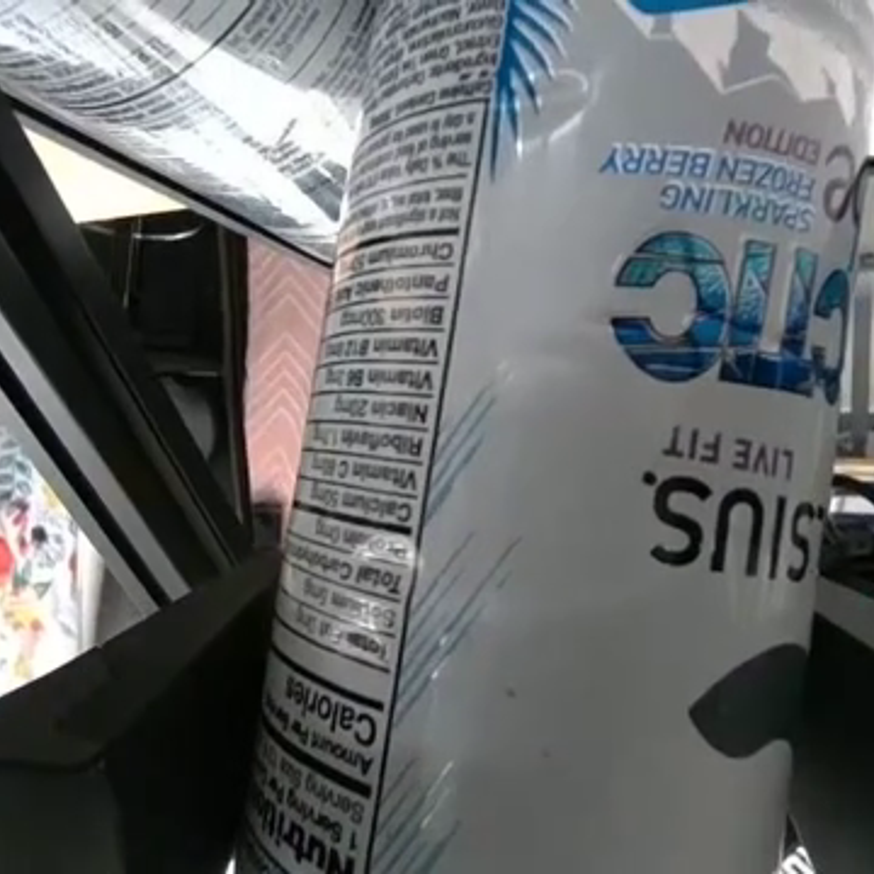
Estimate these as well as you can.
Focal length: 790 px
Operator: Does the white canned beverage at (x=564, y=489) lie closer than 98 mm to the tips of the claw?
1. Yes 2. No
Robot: 1
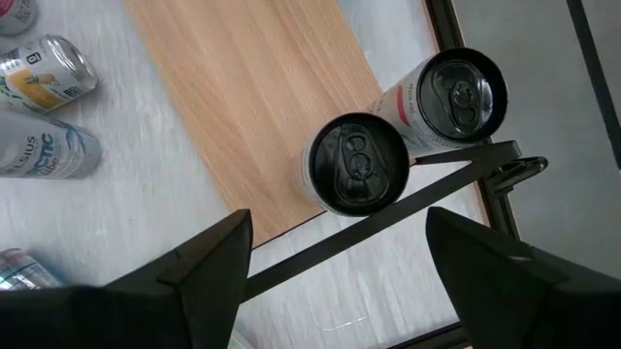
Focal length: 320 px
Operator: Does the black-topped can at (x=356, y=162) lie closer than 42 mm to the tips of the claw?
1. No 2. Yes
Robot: 1
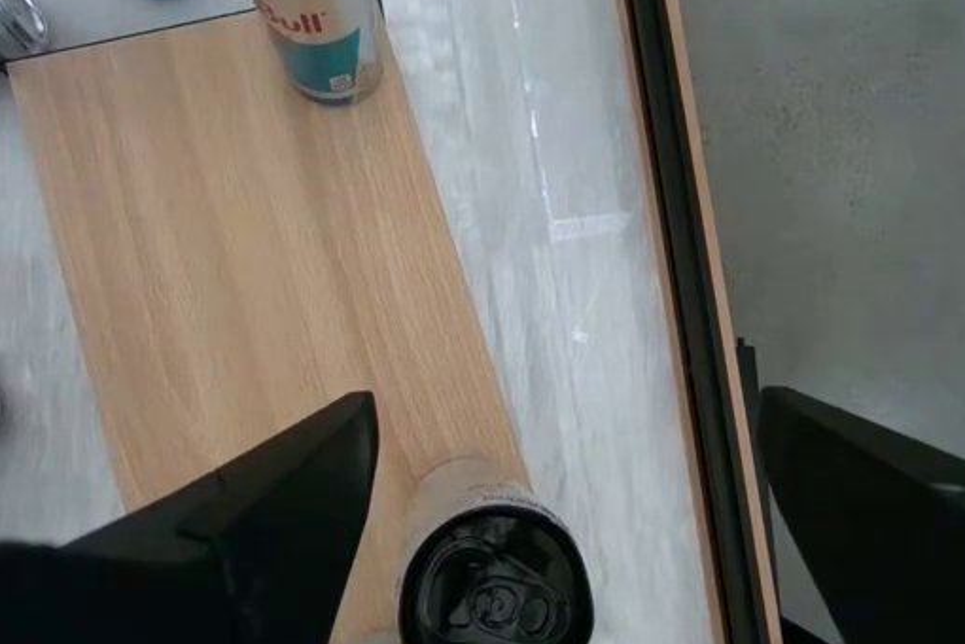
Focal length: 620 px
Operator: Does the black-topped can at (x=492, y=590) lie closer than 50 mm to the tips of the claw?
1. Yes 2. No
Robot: 2
